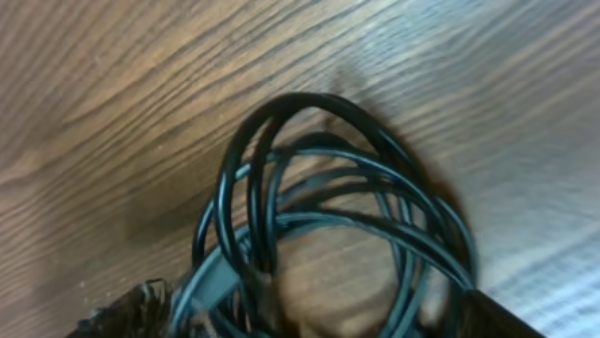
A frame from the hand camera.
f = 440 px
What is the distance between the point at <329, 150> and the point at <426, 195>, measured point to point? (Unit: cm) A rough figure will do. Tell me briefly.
The distance from the point at <329, 150> to the point at <426, 195> is 4 cm.
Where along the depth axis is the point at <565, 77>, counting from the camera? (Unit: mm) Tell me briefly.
From where the picture was taken, the point at <565, 77> is about 155 mm away.
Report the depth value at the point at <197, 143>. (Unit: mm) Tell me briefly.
Looking through the camera, the point at <197, 143> is about 219 mm away.
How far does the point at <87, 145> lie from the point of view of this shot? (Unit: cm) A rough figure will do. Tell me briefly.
The camera sees the point at <87, 145> at a depth of 24 cm.
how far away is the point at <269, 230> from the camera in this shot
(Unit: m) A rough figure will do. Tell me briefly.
Seen from the camera, the point at <269, 230> lies at a depth of 0.19 m.
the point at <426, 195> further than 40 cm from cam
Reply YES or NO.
NO.
